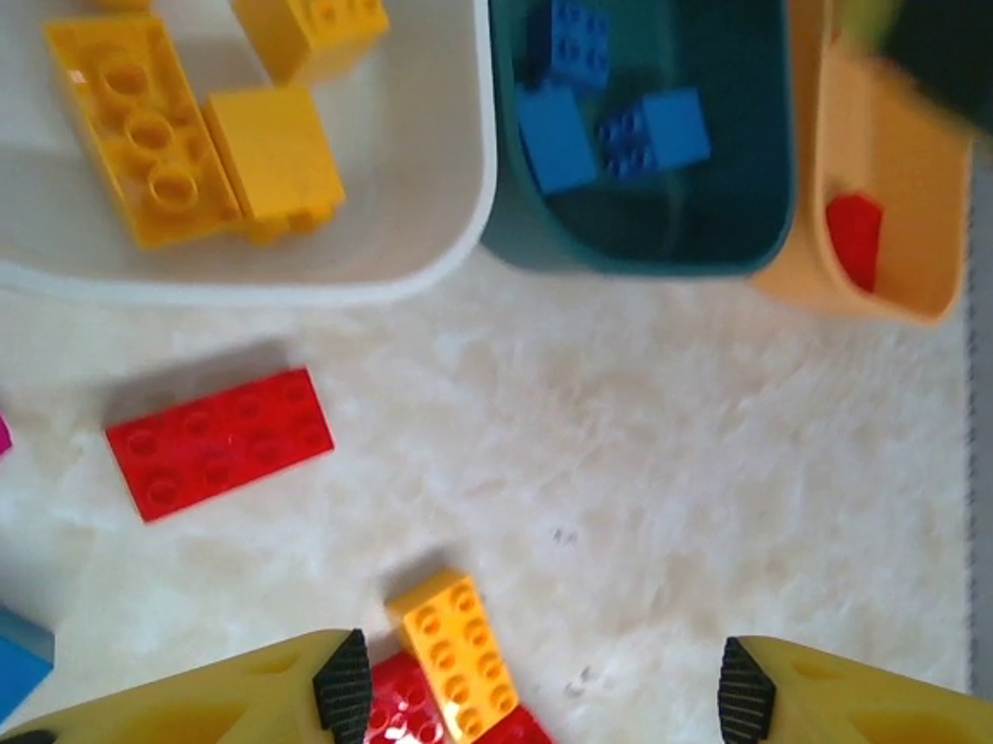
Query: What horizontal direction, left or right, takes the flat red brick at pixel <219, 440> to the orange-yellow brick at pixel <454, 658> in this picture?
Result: Right.
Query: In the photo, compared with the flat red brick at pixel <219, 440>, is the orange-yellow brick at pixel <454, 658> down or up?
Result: Down.
